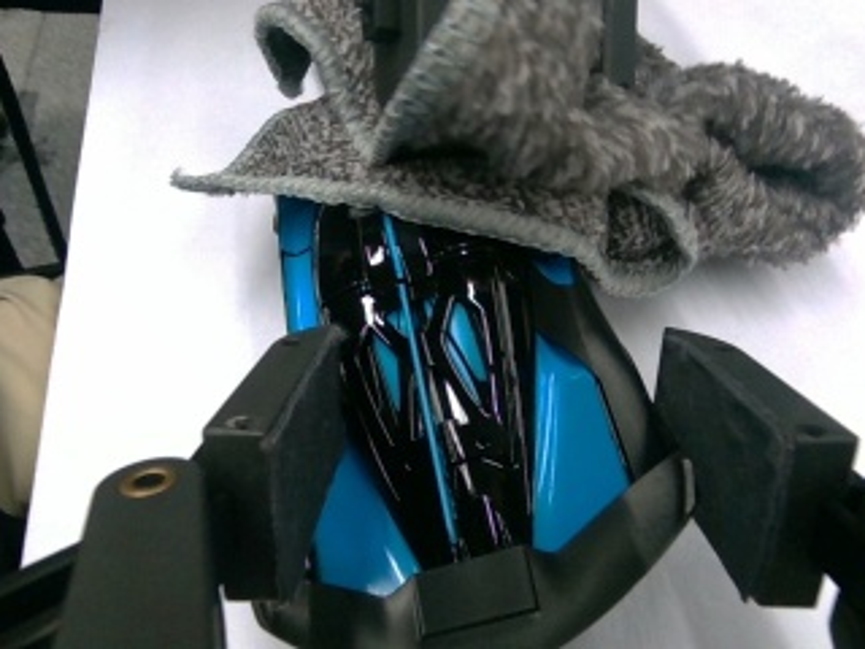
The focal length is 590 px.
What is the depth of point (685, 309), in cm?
16.1
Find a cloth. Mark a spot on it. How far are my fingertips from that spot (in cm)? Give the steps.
Where the fingertips would meet: at (486, 358), depth ≈ 11.2 cm
Cloth: at (682, 169), depth ≈ 11.9 cm
Ahead = object depth - fingertip depth = 11.9 - 11.2 = 0.7 cm
Right of the fingertips ≈ 4.1 cm
Down from the fingertips ≈ -3.8 cm
Total distance = sqrt(ahead^2 + right^2 + down^2) = sqrt(0.7^2 + 4.1^2 + (-3.8)^2) = 5.6 cm
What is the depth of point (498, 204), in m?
0.104
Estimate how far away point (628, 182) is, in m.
0.116
